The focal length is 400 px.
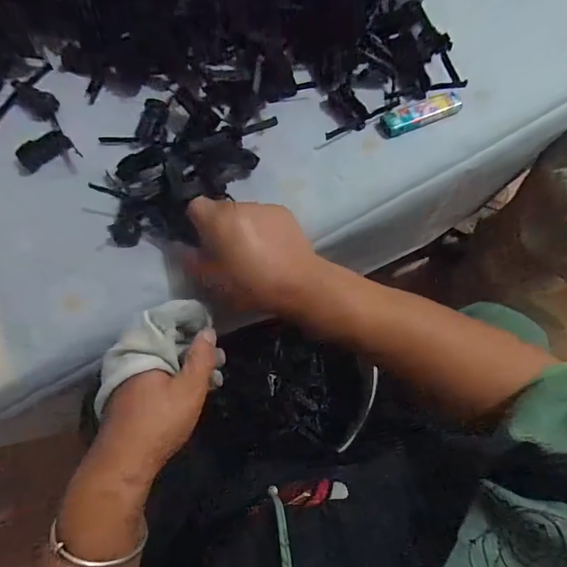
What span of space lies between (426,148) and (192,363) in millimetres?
304

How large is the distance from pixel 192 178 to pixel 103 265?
110 millimetres

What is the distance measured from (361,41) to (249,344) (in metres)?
0.411

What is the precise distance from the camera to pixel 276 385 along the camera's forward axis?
0.618 meters

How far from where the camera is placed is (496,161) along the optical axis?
438 mm

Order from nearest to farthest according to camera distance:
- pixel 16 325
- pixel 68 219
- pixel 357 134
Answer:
pixel 16 325 → pixel 68 219 → pixel 357 134

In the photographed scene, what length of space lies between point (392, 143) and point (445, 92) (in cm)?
7.6

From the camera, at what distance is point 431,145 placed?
0.409m

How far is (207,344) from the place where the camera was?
0.984 ft

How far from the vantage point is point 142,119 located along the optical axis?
412mm

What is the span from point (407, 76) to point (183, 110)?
0.224 m

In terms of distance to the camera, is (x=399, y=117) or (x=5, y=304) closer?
(x=5, y=304)

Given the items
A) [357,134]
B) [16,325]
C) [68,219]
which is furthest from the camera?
[357,134]

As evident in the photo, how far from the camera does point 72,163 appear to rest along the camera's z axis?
396 mm

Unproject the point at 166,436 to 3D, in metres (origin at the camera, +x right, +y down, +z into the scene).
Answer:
(-0.076, 0.100, 0.254)

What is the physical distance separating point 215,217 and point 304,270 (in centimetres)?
7.7

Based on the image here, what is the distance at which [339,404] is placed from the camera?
0.598m

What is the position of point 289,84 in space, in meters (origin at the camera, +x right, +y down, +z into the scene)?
(0.007, -0.195, 0.426)

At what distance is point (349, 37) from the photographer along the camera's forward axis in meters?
0.417

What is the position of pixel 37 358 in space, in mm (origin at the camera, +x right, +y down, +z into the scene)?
(-199, 63, 328)

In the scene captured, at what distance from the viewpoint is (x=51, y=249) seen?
35.8cm

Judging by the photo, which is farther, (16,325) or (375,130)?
(375,130)
